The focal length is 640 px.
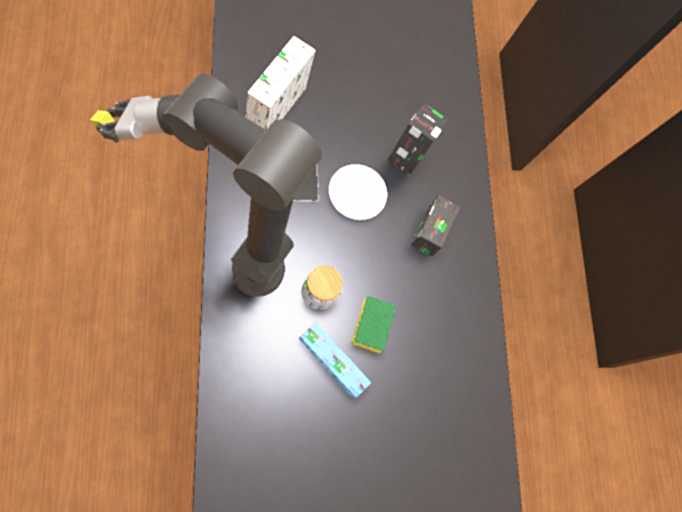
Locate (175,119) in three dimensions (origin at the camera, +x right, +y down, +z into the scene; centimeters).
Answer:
(-29.1, -24.0, 113.2)

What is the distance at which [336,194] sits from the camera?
5.299 ft

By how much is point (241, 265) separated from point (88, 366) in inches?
46.84

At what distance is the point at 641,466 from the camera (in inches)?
100.27

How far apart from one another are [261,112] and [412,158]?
1.283ft

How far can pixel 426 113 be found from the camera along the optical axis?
1516 mm

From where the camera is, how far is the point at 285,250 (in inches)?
53.97

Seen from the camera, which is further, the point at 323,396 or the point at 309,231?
the point at 309,231

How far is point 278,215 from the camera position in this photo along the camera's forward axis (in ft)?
3.561

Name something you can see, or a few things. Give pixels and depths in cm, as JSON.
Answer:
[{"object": "box", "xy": [334, 360], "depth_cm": 146.7}, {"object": "sponge", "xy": [374, 325], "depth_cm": 150.3}]

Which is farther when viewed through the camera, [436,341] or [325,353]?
[436,341]

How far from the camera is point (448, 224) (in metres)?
1.577

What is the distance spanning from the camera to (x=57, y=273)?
7.693ft

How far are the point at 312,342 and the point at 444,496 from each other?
461 millimetres

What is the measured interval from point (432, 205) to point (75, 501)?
5.071ft

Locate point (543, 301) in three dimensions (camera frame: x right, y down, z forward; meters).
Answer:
(0.847, 0.189, 2.679)

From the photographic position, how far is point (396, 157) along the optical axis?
164.4cm

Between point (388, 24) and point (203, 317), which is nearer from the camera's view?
point (203, 317)
